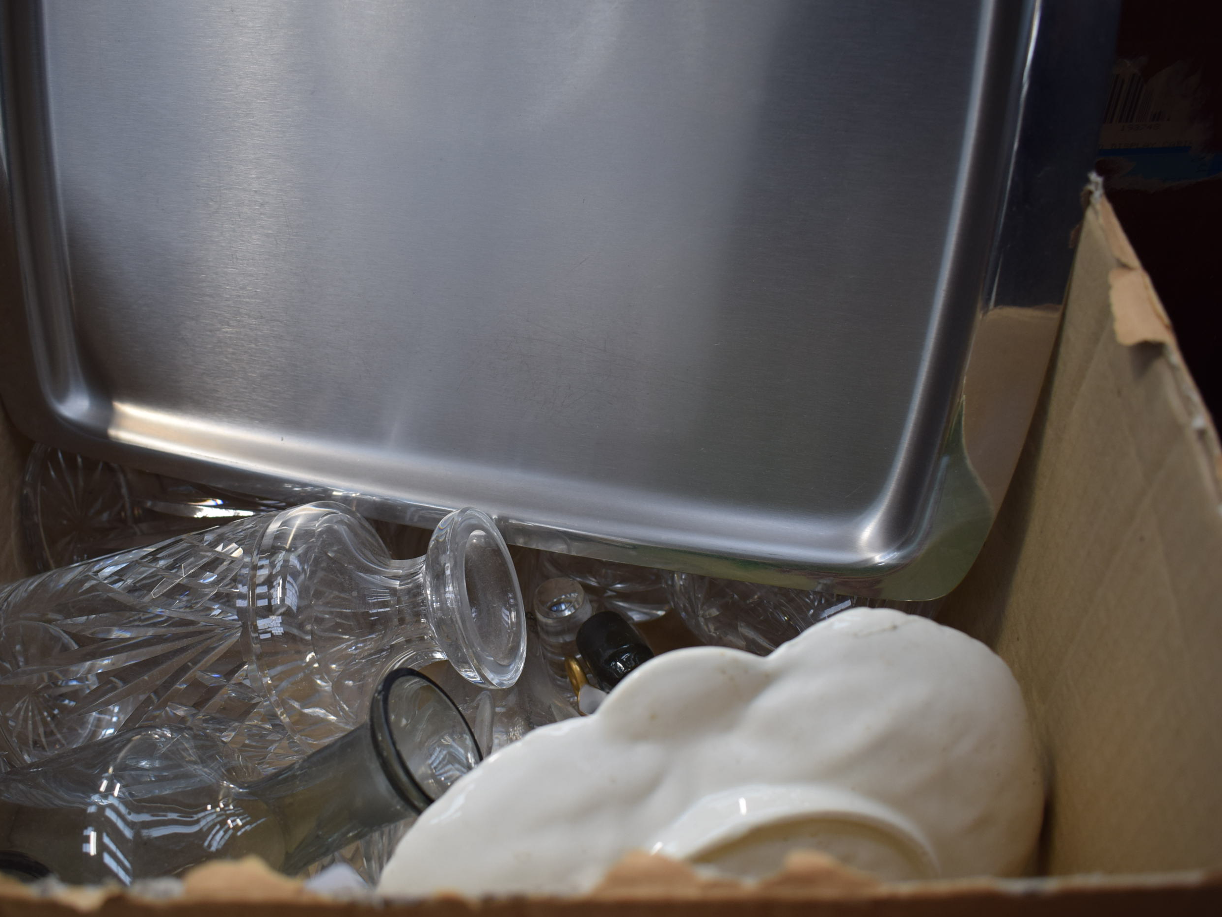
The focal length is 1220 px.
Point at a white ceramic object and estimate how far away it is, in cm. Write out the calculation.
Position in the image: (757, 768)
Endpoints: (404, 839), (1027, 727)
Span in the image = sqrt((1027 - 404)**2 + (839 - 727)**2) = 633 px
Actual span ~ 23.0 cm
Depth = focal length * actual span / span in the image = 1220 * 23.0 / 633 = 44.3 cm
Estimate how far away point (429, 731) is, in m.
0.543
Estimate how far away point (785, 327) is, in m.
0.613
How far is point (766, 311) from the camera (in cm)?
61.3
